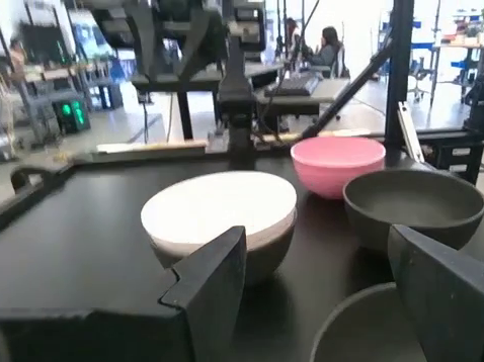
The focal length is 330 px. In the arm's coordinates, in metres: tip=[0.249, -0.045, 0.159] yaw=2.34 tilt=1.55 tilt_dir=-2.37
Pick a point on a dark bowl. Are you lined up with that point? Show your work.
Dark bowl: pixel (271, 258)
Going straight down, the gripper lands: below the image
Error right in the image ≈ -0.031 m
Error up in the image ≈ 0.168 m
Image right, in the arm's axes = (cos(yaw), sin(yaw)) = (cos(2.34), sin(2.34)) = (-0.696, 0.718)
Image up, in the arm's axes = (-sin(yaw), cos(yaw)) = (-0.718, -0.696)
Move = error right × image right + error up × image up = -0.031 × (-0.696, 0.718) + 0.168 × (-0.718, -0.696) = (-0.099, -0.139) m
New position = tip + move = (0.249, -0.045) + (-0.099, -0.139) = (0.150, -0.184) m
Distance to move = √((-0.099)² + (-0.139)²) = 0.171 m
Lined up (within 0.02 m)? 0.171 ≥ 0.02, so no
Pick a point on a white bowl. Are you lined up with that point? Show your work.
White bowl: pixel (217, 207)
Going straight down, the gripper lands: below the image
Error right in the image ≈ -0.095 m
Error up in the image ≈ 0.238 m
Image right, in the arm's axes = (cos(yaw), sin(yaw)) = (cos(2.34), sin(2.34)) = (-0.696, 0.718)
Image up, in the arm's axes = (-sin(yaw), cos(yaw)) = (-0.718, -0.696)
Move = error right × image right + error up × image up = -0.095 × (-0.696, 0.718) + 0.238 × (-0.718, -0.696) = (-0.105, -0.234) m
New position = tip + move = (0.249, -0.045) + (-0.105, -0.234) = (0.144, -0.279) m
Distance to move = √((-0.105)² + (-0.234)²) = 0.256 m
Lined up (within 0.02 m)? 0.256 ≥ 0.02, so no
